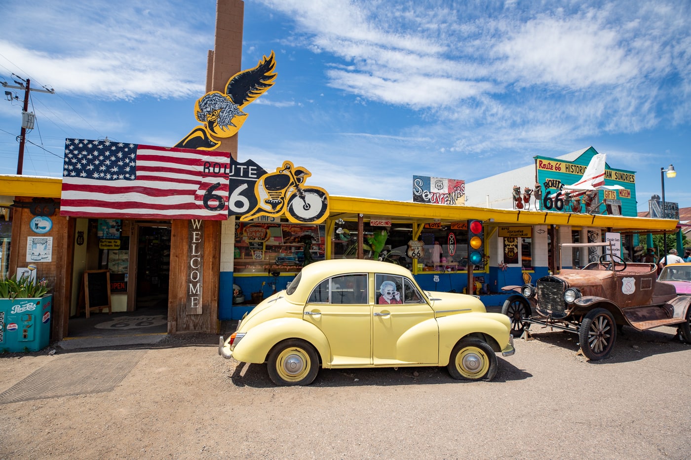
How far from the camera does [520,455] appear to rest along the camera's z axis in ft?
10.4

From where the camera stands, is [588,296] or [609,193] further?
[609,193]

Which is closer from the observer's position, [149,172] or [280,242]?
[149,172]

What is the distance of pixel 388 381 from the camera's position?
5000 mm

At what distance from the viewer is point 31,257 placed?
6.59 m

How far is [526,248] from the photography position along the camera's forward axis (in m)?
12.8

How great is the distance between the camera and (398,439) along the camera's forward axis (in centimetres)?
343

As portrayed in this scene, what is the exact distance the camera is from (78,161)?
6484 millimetres

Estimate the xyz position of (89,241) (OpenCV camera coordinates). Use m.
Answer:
(-6.96, 0.31, 9.38)

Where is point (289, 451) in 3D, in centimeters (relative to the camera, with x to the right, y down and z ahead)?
(-52, 207, 322)

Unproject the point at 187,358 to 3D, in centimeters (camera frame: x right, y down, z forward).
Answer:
(-270, 219, 590)

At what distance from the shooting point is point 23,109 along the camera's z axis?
19703 mm

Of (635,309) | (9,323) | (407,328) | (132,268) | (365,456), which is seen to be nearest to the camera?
(365,456)

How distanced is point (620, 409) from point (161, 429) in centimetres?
526

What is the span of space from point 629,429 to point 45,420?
6300mm

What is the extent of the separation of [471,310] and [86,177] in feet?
23.8

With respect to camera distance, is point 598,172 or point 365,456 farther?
point 598,172

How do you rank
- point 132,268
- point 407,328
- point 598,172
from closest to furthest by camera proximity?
point 407,328, point 132,268, point 598,172

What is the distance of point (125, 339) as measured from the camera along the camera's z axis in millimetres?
6824

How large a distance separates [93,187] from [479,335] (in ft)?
23.9

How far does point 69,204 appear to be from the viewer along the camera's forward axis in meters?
6.37

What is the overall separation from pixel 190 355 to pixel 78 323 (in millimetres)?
4185

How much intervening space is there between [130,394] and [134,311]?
6138 millimetres
